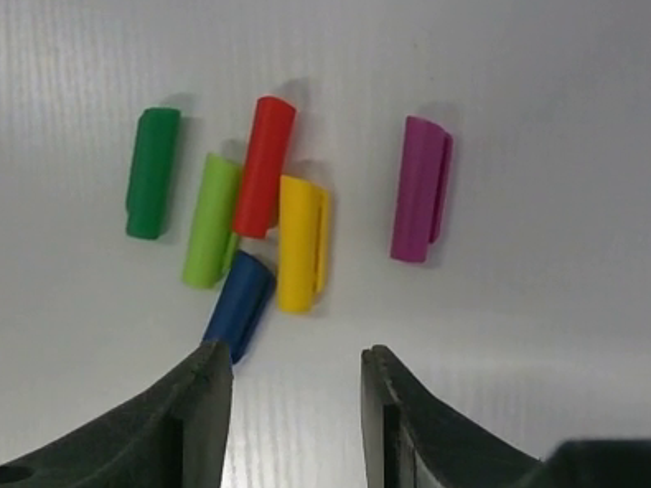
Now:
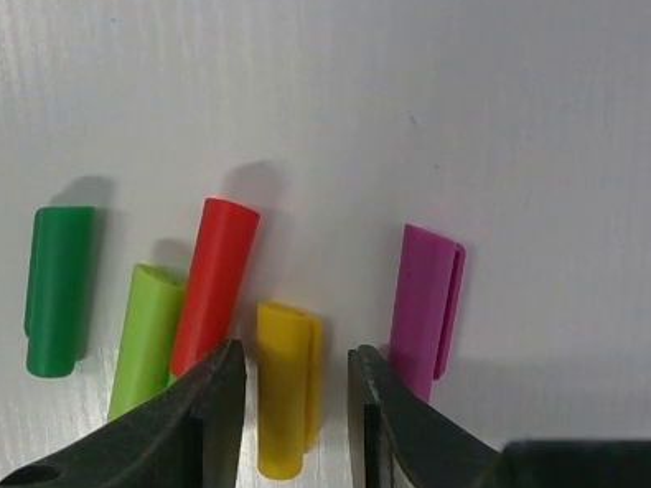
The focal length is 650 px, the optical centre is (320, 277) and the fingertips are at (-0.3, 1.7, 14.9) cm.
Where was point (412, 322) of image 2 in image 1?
[412, 193]
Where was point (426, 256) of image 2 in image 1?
[422, 141]
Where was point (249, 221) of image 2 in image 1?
[288, 114]
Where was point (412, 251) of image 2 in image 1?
[412, 137]
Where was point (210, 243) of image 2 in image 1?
[259, 131]
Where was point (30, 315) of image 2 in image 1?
[130, 195]
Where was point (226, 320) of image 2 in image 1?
[271, 190]
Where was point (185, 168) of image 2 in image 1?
[246, 87]
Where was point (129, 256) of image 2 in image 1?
[203, 150]
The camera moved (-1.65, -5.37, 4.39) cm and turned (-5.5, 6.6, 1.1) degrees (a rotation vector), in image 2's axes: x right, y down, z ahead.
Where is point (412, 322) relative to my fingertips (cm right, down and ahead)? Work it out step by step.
Match in image 1: (412, 193)
Lens distortion: small
Corrected for the turn = (412, 193) rotated by (5.5, -6.6, -1.1) degrees = (335, 129)
Parallax in y = 129 - 322 = -193 px
Pixels from centre = 129 - 277 = -148 px
Depth = (focal length * move down - pixels from centre * move ahead) / parallax = (650 * (-5.37) - (-148) * 4.39) / (-193) = (-3490.5 - (-649.72)) / (-193) = -2840.78 / (-193) = 14.7 cm
Right of the camera = (x - centre x) * depth / focal length = (412 - 320) * 14.7 / 650 = 2.1 cm
Down from the camera = (y - centre y) * depth / focal length = (322 - 277) * 14.7 / 650 = 1.0 cm
From the fingertips = (right, down, depth) - fingertips = (2.1, 1.0, 14.7) - (-0.3, 1.7, 14.9) = (2.4, -0.7, -0.2) cm
Between the fingers? maybe
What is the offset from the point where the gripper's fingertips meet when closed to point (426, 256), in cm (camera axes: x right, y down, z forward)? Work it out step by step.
Match in image 1: (422, 141)
Lens distortion: small
Corrected for the turn = (422, 141) rotated by (5.5, -6.6, -1.1) degrees = (345, 75)
Parallax in y = 75 - 256 = -181 px
Pixels from centre = 75 - 277 = -202 px
Depth = (focal length * move down - pixels from centre * move ahead) / parallax = (650 * (-5.37) - (-202) * 4.39) / (-181) = (-3490.5 - (-886.78)) / (-181) = -2603.72 / (-181) = 14.4 cm
Right of the camera = (x - centre x) * depth / focal length = (426 - 320) * 14.4 / 650 = 2.3 cm
Down from the camera = (y - centre y) * depth / focal length = (256 - 277) * 14.4 / 650 = -0.5 cm
From the fingertips = (right, down, depth) - fingertips = (2.3, -0.5, 14.4) - (-0.3, 1.7, 14.9) = (2.6, -2.2, -0.5) cm
Between the fingers? maybe
